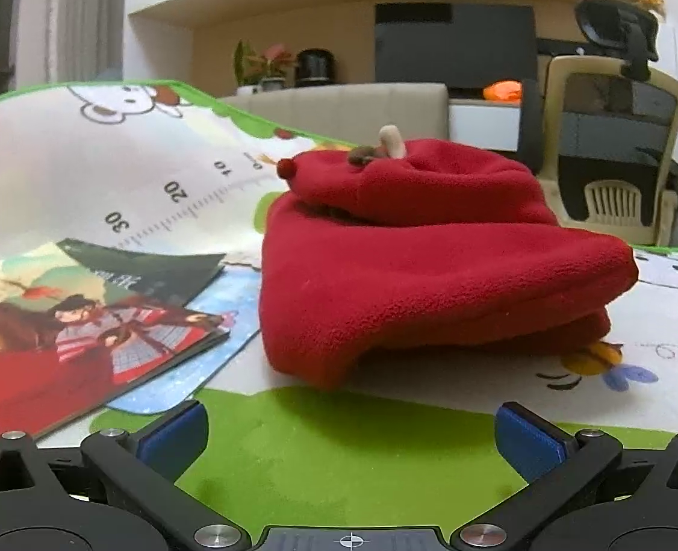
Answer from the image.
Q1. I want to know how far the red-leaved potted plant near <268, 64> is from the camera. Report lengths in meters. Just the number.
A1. 1.71

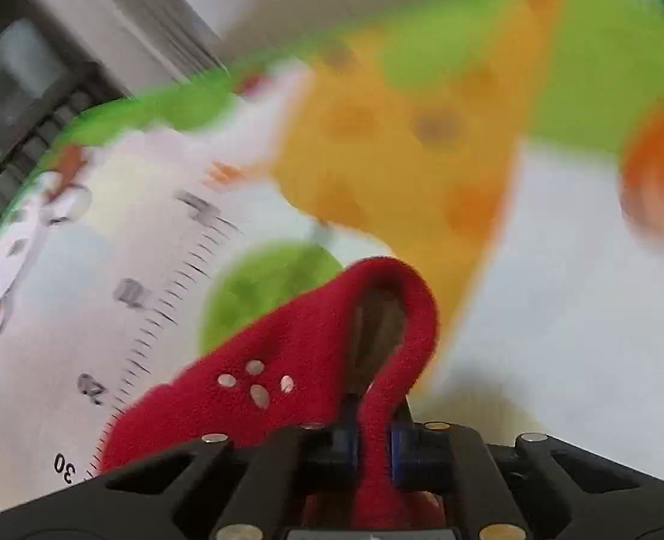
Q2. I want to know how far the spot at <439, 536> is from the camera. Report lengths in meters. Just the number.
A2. 0.05

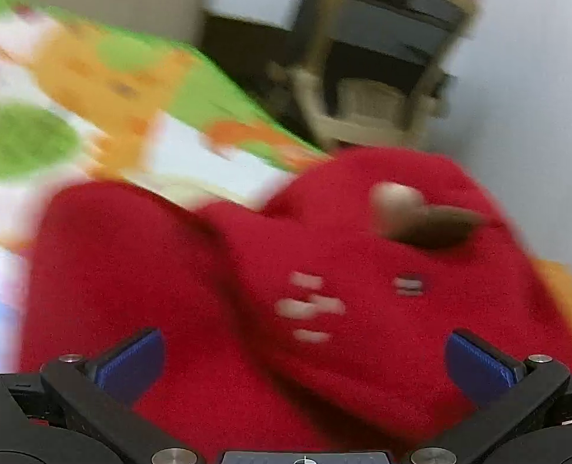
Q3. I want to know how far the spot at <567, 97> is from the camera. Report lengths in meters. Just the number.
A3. 0.92

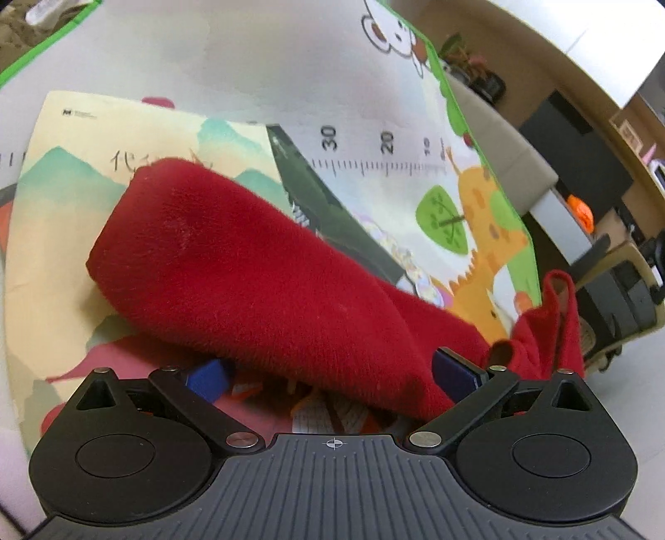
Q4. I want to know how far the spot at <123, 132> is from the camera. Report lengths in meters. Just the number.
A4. 0.16

